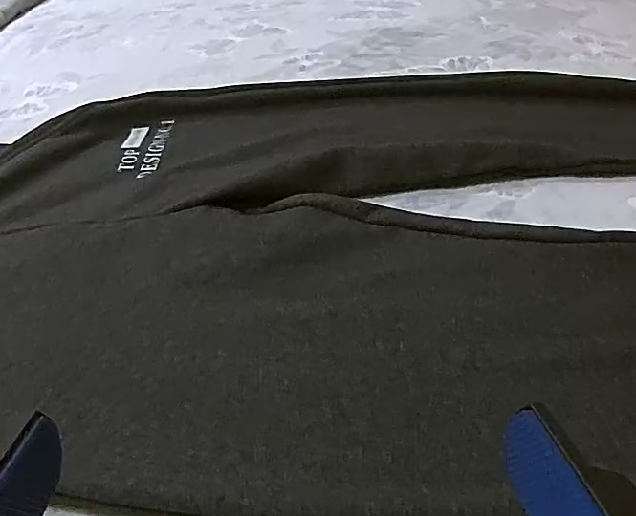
camera range to the surface at [127, 135]	47.4 cm.
the surface at [533, 429] camera range	10.6 cm.
depth at the surface at [177, 258]	32.6 cm.
